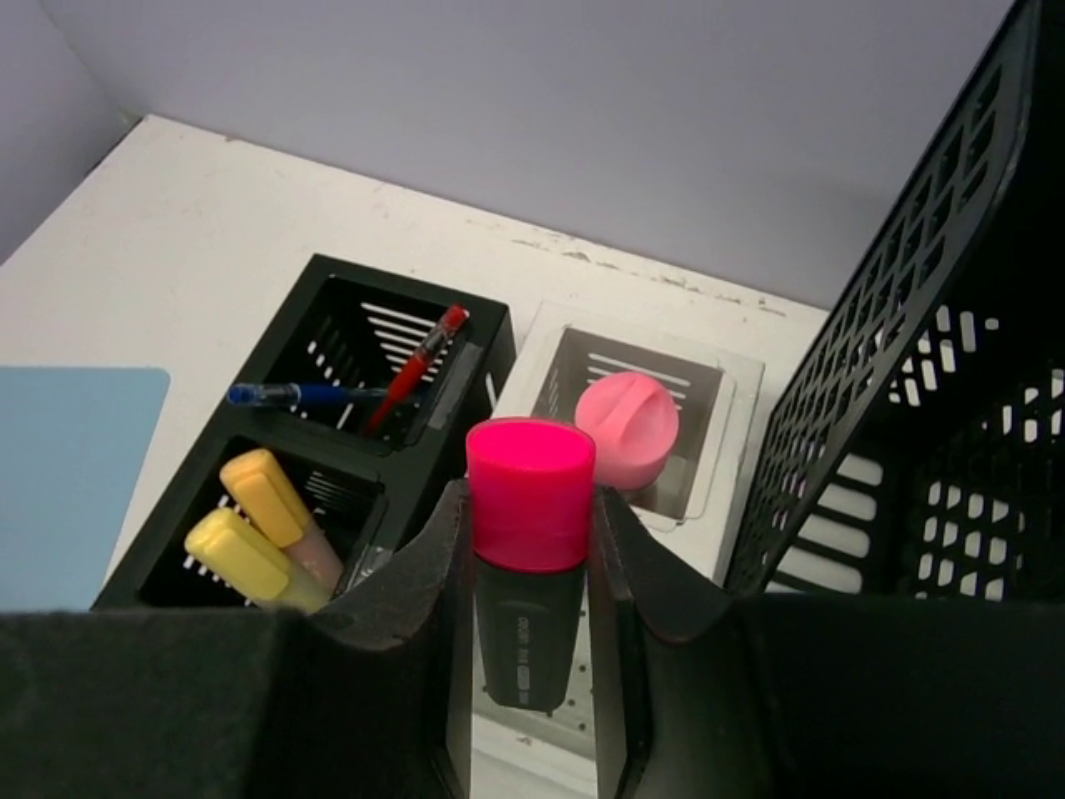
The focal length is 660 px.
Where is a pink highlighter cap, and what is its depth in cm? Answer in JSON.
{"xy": [530, 465], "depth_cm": 12.3}
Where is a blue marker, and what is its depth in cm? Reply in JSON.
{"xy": [260, 395], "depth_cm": 27.6}
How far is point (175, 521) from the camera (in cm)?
26.7
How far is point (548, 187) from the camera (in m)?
0.465
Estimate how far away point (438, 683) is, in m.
0.076
